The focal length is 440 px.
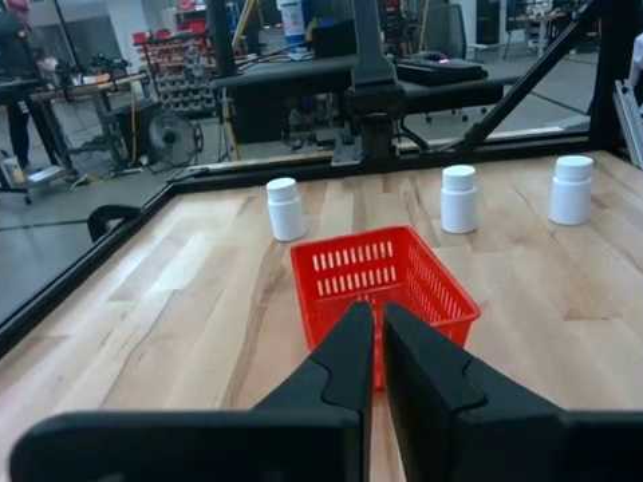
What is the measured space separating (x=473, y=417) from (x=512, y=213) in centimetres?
52.9

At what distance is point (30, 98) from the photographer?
3.318 metres

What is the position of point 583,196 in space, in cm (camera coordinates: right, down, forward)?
(29.5, -5.0, 47.5)

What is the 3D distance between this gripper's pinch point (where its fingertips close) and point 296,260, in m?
0.281

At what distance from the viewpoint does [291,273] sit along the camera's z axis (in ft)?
1.601

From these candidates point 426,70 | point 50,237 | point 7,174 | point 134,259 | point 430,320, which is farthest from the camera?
point 7,174

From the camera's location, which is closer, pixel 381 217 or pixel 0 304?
pixel 381 217

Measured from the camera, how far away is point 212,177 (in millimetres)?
789

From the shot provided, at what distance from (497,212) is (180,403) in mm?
423

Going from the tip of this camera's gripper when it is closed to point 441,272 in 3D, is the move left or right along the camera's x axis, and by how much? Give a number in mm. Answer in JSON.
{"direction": "right", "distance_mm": 77}

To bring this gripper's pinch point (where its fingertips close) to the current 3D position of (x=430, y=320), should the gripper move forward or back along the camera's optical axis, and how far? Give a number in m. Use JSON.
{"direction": "forward", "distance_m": 0.247}

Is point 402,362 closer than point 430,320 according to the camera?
Yes

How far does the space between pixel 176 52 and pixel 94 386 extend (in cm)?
398.0

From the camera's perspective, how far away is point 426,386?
0.067 m

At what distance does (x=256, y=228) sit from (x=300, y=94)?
55.5 centimetres

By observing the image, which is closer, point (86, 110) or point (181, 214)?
point (181, 214)

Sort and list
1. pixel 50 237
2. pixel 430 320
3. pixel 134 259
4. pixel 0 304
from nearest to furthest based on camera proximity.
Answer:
pixel 430 320, pixel 134 259, pixel 0 304, pixel 50 237

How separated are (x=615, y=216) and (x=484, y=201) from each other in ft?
0.501

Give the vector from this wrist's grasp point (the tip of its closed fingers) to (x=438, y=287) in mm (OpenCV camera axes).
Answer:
(76, 15, 220)

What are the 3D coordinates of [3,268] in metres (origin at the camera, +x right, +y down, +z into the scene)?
(-1.762, 0.153, 2.445)

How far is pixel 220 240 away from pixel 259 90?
23.33 inches

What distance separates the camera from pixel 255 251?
21.59 inches

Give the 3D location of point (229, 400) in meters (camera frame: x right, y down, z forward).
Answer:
(-0.071, 0.124, 0.335)

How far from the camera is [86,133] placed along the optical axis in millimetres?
3736

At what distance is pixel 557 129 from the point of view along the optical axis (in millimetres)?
748

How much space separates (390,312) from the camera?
0.097 metres

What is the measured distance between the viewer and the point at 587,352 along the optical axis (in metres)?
0.322
